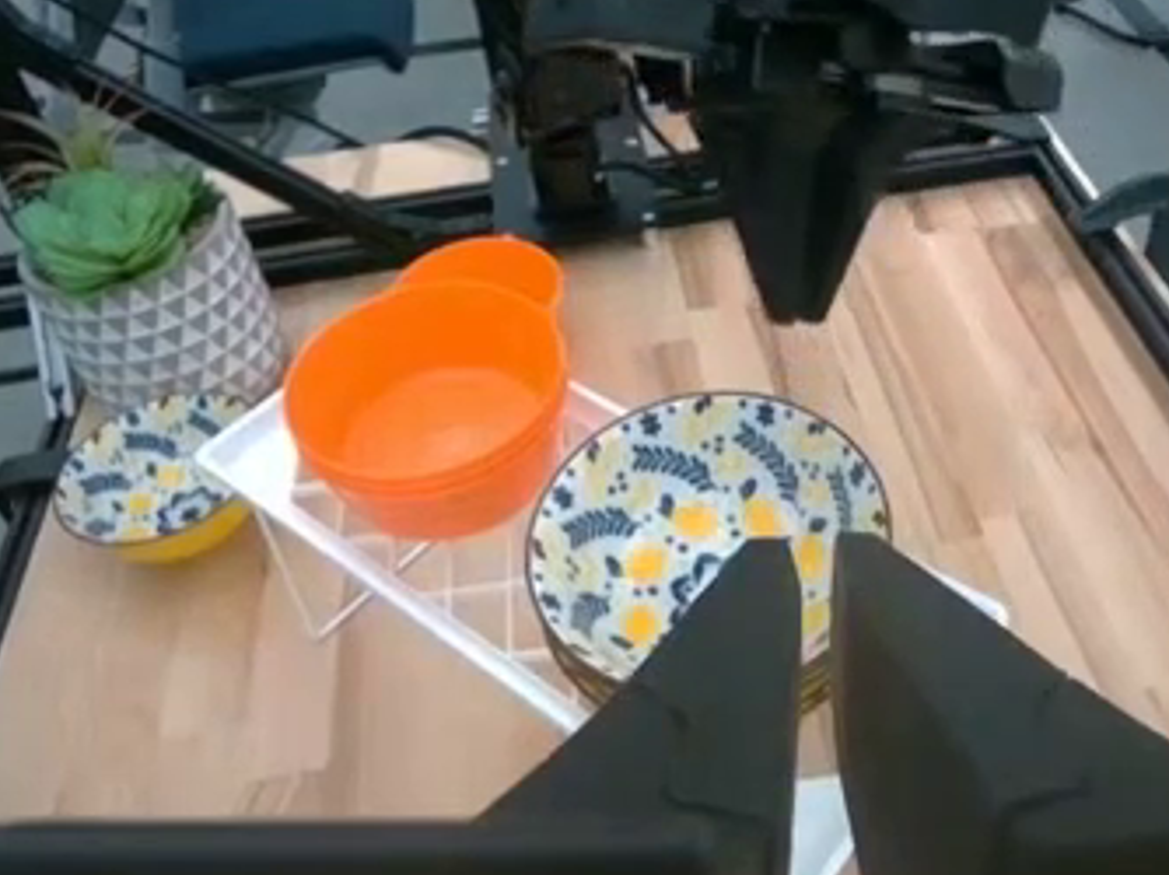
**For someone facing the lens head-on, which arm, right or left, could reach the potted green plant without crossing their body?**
right

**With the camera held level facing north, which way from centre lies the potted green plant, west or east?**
west

